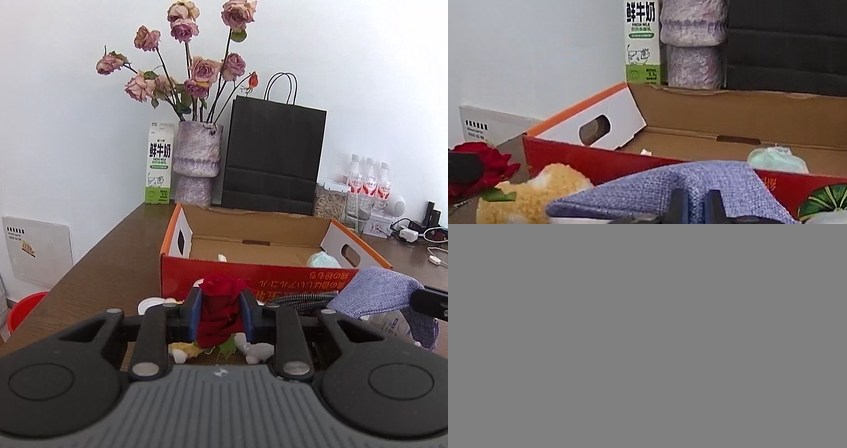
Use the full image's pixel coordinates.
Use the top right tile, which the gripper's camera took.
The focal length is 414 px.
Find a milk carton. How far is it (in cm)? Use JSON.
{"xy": [642, 42], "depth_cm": 82.2}
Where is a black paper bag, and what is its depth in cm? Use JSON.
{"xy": [802, 4], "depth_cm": 66.7}
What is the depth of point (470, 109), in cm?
126.0
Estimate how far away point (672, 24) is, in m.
0.759
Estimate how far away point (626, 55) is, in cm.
83.4
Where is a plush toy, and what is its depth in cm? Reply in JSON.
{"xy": [528, 203], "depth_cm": 30.2}
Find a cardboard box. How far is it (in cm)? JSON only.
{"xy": [839, 189], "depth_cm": 29.4}
